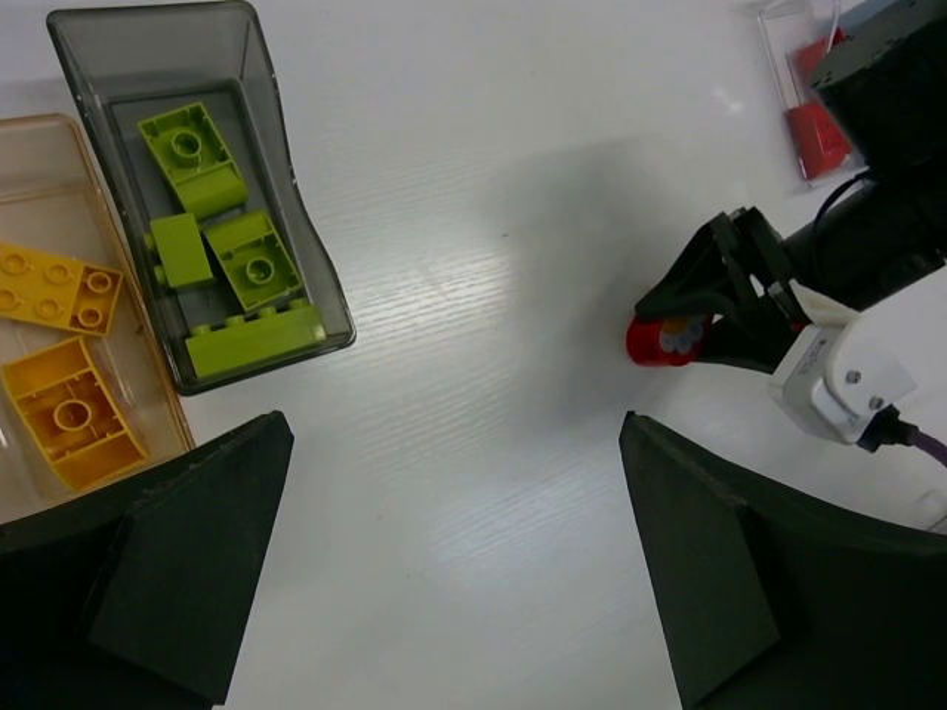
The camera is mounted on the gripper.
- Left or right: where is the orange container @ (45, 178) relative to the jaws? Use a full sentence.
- In the photo, the orange container @ (45, 178) is found to the left of the gripper.
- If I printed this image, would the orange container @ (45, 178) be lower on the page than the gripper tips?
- No.
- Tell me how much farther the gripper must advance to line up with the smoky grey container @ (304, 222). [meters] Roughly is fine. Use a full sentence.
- The forward distance from the fingertips along the gripper's axis to the smoky grey container @ (304, 222) is 0.15 m.
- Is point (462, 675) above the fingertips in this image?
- No.
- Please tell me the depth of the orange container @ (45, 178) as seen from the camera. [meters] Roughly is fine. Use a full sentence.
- Seen from the camera, the orange container @ (45, 178) lies at a depth of 0.27 m.
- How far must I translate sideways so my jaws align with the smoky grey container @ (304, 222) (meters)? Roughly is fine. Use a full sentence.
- To be in line with the smoky grey container @ (304, 222), the fingertips should slide 0.08 m to the left.
